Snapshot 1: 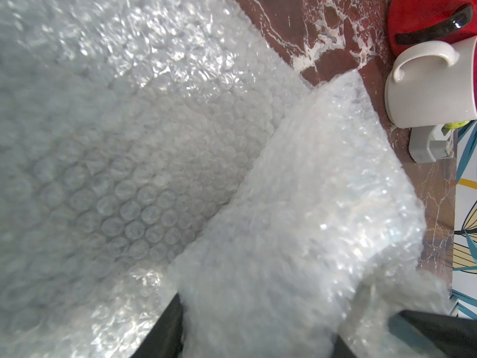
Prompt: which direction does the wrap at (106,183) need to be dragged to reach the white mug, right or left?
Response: Right.

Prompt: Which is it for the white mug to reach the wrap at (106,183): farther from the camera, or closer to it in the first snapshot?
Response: Closer.

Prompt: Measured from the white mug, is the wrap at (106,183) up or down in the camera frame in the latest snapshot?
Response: Down.

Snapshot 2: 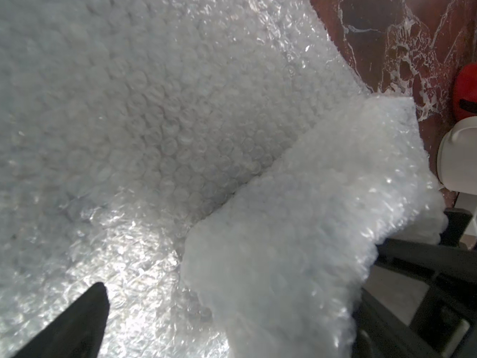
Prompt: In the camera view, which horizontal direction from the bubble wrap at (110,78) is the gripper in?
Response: Right.

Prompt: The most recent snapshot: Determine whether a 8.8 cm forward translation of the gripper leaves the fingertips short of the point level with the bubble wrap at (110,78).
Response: No.

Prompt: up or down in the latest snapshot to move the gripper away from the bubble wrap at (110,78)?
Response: Down.

